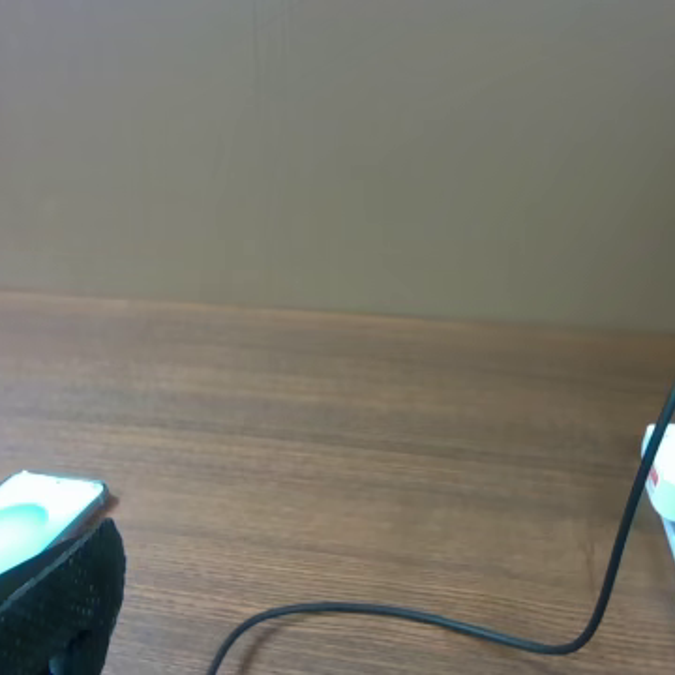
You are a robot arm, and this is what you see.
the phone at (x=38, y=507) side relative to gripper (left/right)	left
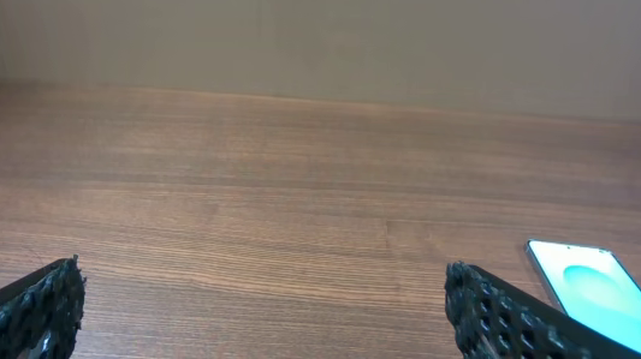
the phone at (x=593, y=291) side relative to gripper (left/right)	right
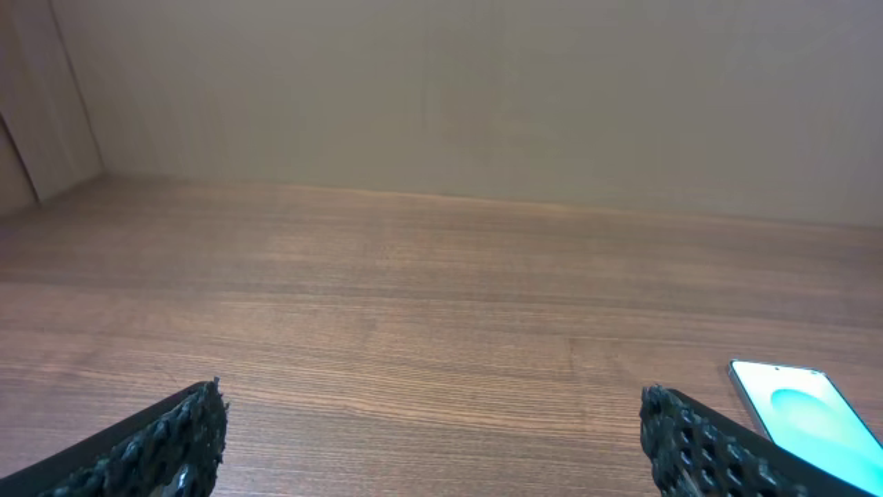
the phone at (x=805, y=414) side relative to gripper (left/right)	right
